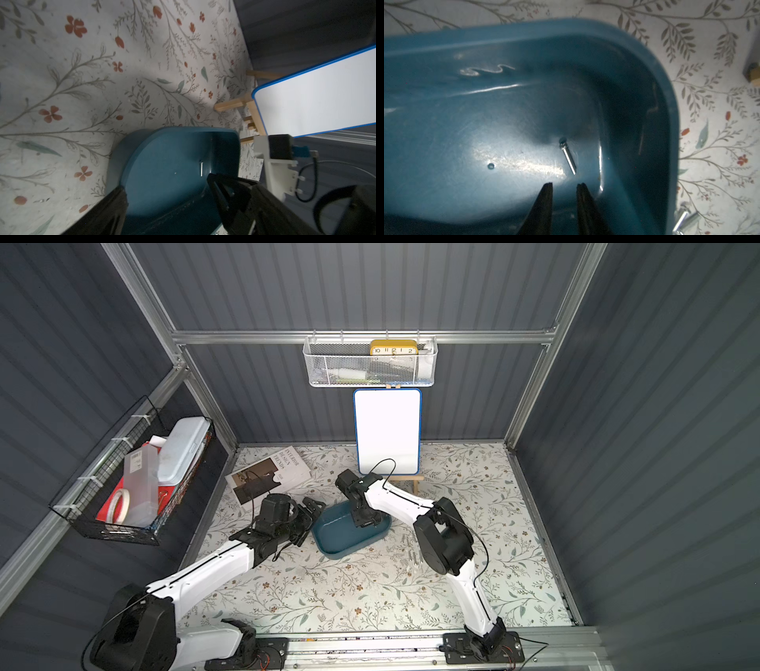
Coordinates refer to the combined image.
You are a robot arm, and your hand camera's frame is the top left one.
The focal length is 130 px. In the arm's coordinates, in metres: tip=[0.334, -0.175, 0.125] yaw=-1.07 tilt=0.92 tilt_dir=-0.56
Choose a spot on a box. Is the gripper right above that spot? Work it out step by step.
Box: at (163, 154)
Where the gripper would land: (123, 156)
Gap right in the image ≈ 0.060 m
Gap up in the image ≈ -0.013 m
Image right, in the arm's axes = (cos(yaw), sin(yaw)) = (cos(-1.07), sin(-1.07)) = (0.480, -0.877)
Image up, in the arm's axes = (-sin(yaw), cos(yaw)) = (0.877, 0.480)
Move = gap right · image right + gap up · image up = 0.060 · (0.480, -0.877) + (-0.013) · (0.877, 0.480) = (0.017, -0.059) m
New position = tip + move = (0.334, -0.175) + (0.017, -0.059) = (0.351, -0.234) m
Length of the move = √(0.017² + (-0.059)²) = 0.061 m
Lined up (within 0.02 m)? 0.061 ≥ 0.02, so no
